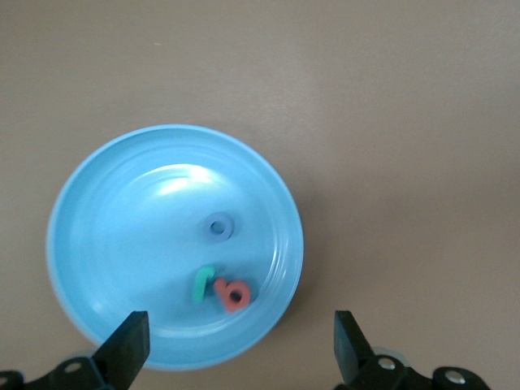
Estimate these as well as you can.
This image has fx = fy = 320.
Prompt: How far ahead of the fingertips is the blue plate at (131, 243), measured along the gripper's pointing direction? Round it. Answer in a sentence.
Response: It's 10 cm.

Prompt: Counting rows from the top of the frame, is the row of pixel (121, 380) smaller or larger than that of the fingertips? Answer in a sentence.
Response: The row number is larger for pixel (121, 380).

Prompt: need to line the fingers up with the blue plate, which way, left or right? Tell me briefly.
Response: Hmm, left.

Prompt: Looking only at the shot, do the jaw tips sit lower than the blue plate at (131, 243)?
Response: Yes.

